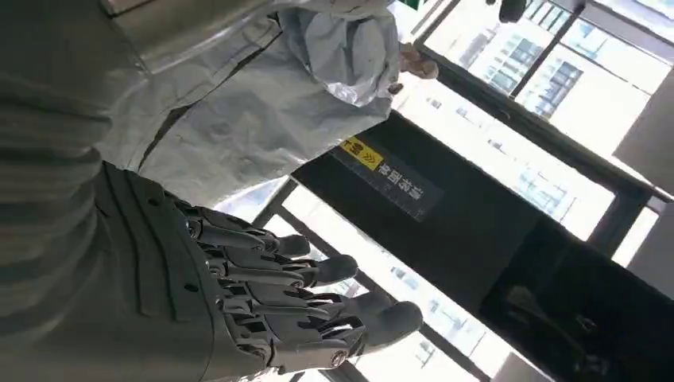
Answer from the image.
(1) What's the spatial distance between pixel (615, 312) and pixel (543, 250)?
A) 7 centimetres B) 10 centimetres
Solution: B) 10 centimetres
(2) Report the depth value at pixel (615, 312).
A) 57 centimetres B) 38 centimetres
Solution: B) 38 centimetres
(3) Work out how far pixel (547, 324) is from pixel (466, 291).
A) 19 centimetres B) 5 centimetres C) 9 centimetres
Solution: C) 9 centimetres
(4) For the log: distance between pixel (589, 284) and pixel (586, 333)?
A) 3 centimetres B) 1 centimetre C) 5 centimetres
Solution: C) 5 centimetres
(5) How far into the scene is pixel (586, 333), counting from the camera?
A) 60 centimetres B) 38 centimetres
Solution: B) 38 centimetres
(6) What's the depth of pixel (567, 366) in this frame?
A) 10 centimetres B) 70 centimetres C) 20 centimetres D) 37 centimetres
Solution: D) 37 centimetres
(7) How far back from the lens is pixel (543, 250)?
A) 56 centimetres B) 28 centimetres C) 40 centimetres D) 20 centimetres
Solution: C) 40 centimetres
